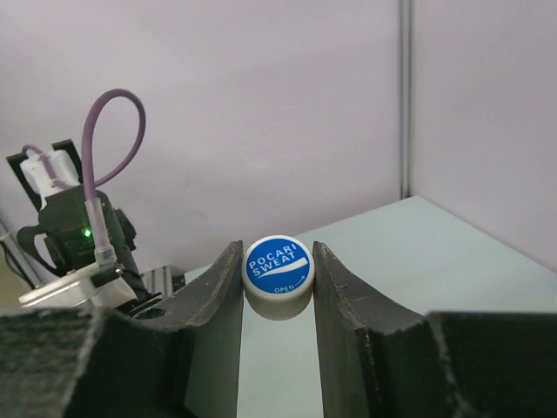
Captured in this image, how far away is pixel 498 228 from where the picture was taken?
774 millimetres

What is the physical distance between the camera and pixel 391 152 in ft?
3.246

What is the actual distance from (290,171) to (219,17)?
0.396 m

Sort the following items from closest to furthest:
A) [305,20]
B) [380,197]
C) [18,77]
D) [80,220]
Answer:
1. [80,220]
2. [18,77]
3. [305,20]
4. [380,197]

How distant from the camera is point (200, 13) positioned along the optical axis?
700 millimetres

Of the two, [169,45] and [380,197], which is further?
[380,197]

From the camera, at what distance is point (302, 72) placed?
816 mm

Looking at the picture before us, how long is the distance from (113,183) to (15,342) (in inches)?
33.21

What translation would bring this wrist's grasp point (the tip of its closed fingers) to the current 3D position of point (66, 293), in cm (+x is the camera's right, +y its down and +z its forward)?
(-14.0, 3.7, 7.2)

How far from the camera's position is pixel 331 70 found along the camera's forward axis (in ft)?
2.739

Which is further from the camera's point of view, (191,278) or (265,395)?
(191,278)

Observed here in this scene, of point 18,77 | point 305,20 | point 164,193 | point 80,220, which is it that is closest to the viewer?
point 80,220

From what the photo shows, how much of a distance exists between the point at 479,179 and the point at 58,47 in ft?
3.057

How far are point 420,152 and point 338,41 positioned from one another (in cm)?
37.7

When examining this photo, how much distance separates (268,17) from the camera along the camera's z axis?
2.437 feet

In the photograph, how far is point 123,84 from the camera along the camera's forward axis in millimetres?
711

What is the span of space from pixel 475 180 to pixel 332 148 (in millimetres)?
359

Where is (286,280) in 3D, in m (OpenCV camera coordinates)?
(0.001, 0.020, 0.099)

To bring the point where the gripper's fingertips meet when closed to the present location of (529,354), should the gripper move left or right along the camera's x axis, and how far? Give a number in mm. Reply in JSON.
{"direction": "right", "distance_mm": 26}

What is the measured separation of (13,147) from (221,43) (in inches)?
19.14

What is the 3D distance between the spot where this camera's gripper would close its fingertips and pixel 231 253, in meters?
0.024

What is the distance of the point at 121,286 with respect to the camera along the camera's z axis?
0.258m

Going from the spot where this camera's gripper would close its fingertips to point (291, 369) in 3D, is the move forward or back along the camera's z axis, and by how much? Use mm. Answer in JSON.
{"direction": "back", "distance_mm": 96}

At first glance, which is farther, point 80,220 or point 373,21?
point 373,21

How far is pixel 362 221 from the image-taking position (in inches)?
37.15

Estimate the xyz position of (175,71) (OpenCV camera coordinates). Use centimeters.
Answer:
(-23.1, -30.1, 73.1)

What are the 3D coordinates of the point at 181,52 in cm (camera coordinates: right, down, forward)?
(-21.5, -33.7, 71.9)
